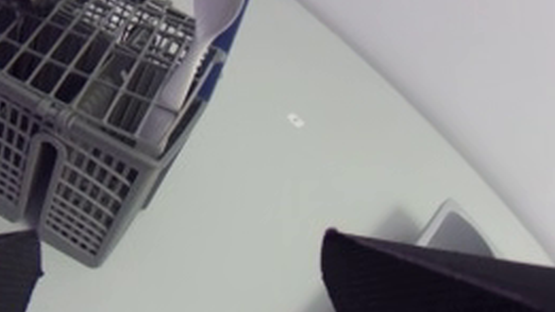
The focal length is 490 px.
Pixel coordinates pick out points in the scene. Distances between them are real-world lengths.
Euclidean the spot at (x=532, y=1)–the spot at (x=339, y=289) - 64.6cm.
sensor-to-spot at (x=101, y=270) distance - 30.0cm.
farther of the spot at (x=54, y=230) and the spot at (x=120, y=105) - The spot at (x=54, y=230).
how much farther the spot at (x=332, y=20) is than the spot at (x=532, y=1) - 18.6cm.
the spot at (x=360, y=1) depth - 73.8cm.
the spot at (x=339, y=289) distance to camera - 10.3cm.
